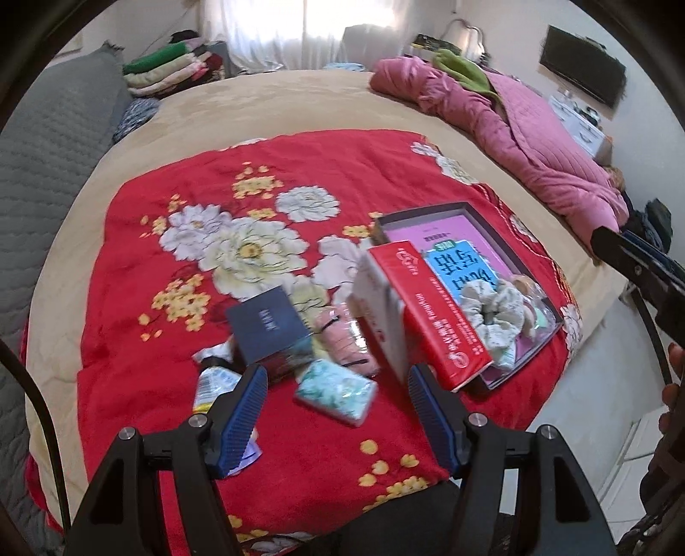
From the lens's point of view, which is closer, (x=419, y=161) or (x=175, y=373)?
(x=175, y=373)

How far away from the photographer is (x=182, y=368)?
0.901 feet

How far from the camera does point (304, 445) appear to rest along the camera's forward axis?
0.246m

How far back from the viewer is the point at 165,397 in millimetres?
251

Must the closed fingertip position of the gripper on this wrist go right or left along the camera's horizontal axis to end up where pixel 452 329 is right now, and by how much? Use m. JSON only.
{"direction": "right", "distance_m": 0.112}

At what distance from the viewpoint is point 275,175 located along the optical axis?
19.01 inches

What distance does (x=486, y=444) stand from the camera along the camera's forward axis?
0.062 meters

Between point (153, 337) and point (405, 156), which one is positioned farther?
point (405, 156)

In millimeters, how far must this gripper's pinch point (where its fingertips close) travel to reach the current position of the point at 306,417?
171

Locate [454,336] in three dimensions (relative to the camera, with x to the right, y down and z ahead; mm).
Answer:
(112, 37, 240)

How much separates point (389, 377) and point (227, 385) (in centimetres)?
18.2

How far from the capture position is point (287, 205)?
0.442m

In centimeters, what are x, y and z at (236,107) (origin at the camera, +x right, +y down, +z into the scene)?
(-39.1, -72.6, 74.3)

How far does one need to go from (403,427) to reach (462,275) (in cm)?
25.1

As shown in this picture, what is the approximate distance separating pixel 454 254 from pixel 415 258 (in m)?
0.161

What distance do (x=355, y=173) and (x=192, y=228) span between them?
345mm

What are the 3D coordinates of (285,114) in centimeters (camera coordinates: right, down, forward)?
(-17.8, -60.2, 69.2)

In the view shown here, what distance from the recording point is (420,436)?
0.257 metres

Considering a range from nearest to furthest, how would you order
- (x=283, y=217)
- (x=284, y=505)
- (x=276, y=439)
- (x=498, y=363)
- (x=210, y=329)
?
(x=284, y=505) < (x=276, y=439) < (x=498, y=363) < (x=210, y=329) < (x=283, y=217)

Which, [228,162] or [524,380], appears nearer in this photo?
[524,380]

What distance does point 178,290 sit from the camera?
0.329 metres

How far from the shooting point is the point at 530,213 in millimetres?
535

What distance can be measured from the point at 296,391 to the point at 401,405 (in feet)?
0.393

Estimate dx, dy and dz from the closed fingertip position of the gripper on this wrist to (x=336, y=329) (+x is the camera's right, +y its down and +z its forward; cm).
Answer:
(-0.4, 0.1, 17.7)

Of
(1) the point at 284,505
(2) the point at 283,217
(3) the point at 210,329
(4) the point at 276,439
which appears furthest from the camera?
(2) the point at 283,217

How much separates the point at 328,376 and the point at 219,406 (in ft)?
0.659

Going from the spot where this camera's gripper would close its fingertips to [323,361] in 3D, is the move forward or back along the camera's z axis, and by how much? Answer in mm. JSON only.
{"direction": "forward", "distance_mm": 165}
